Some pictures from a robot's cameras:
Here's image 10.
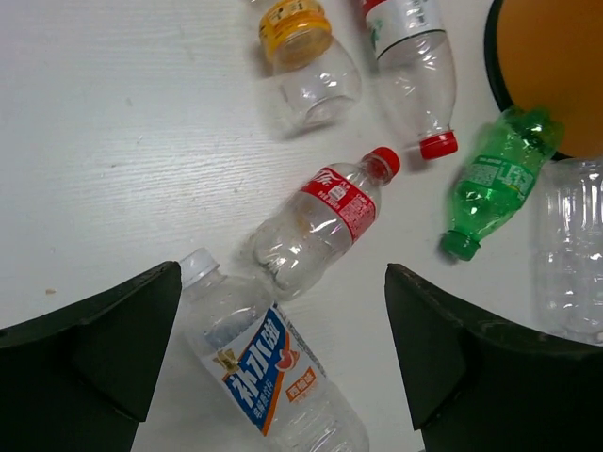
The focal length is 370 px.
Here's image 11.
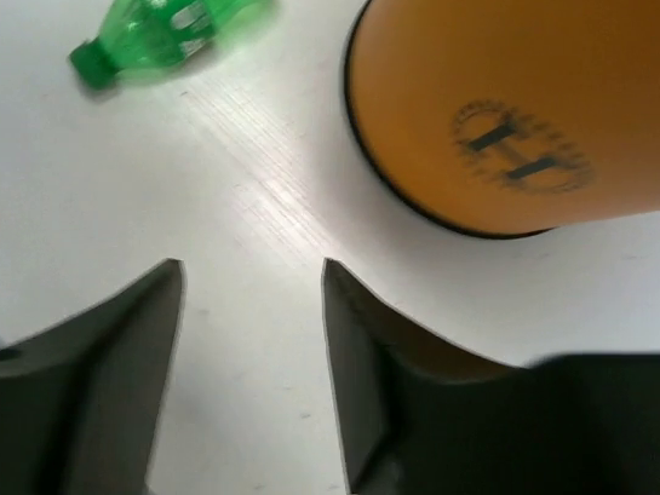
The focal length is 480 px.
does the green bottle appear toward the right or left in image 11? left
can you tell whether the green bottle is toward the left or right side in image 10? right
